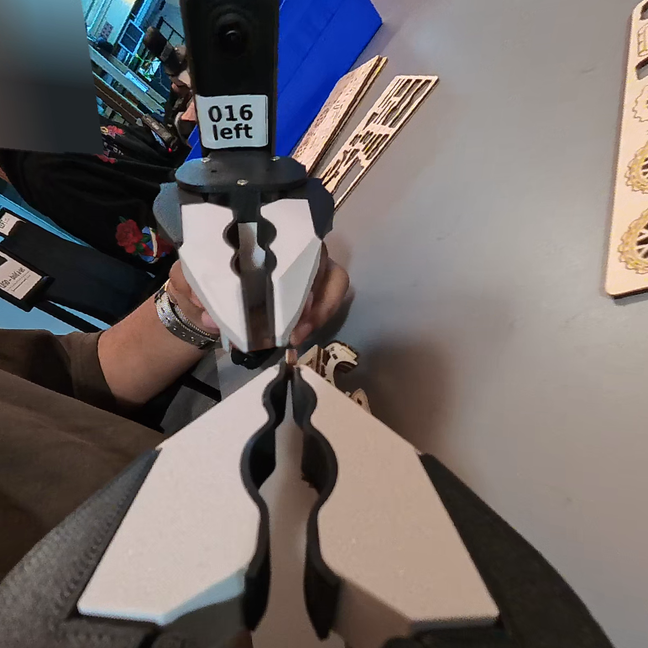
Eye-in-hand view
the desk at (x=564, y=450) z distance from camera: 14.7 centimeters
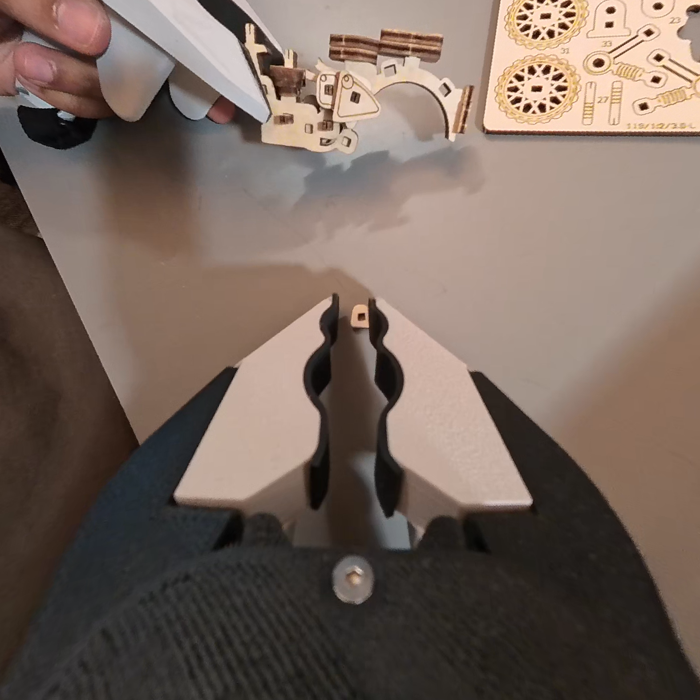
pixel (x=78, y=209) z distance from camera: 20.3 centimeters
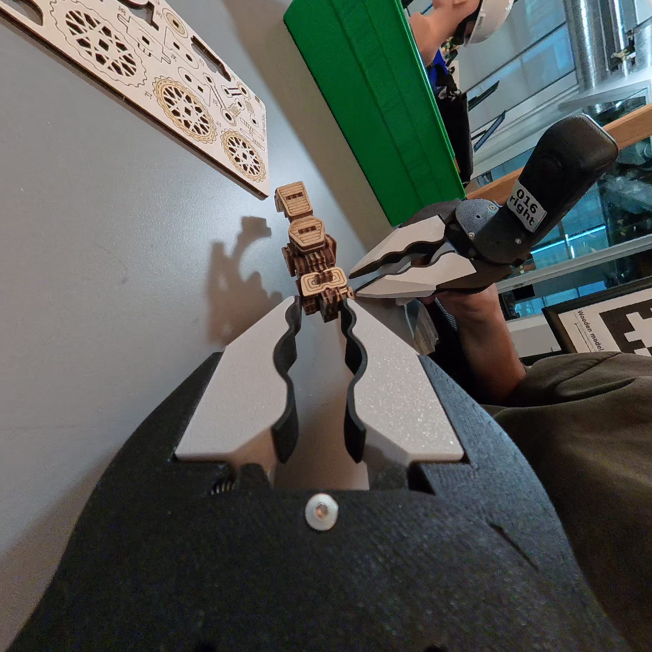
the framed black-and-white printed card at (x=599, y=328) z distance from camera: 60.8 centimeters
